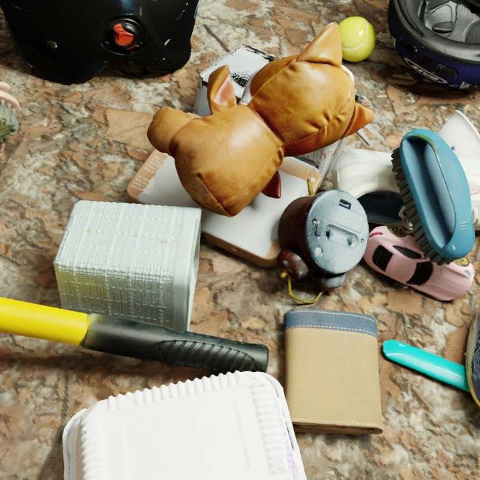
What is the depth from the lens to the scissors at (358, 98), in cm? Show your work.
Edges: (344, 65), (344, 145)
Real size across the line of sight ≈ 9.3 cm
Size in the image = 145 - 65 = 80 px
Focal length ≈ 610 px
Depth = focal length × real size / size in the image = 610 × 9.3 / 80 = 70.9 cm
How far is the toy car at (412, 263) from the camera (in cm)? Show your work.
Edges: (368, 237), (470, 287)
Real size across the line of sight ≈ 12.1 cm
Size in the image = √((470 - 368)² + (287 - 237)²) = 114 px
Depth = focal length × real size / size in the image = 610 × 12.1 / 114 = 64.7 cm
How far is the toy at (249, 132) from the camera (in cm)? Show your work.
Edges: (156, 150), (335, 22)
Real size across the line of sight ≈ 20.8 cm
Size in the image = √((335 - 156)² + (150 - 22)²) = 220 px
Depth = focal length × real size / size in the image = 610 × 20.8 / 220 = 57.7 cm
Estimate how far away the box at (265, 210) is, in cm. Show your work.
Edges: (251, 46), (155, 205)
Real size across the line of sight ≈ 21.0 cm
Size in the image = √((251 - 155)² + (205 - 46)²) = 186 px
Depth = focal length × real size / size in the image = 610 × 21.0 / 186 = 68.9 cm
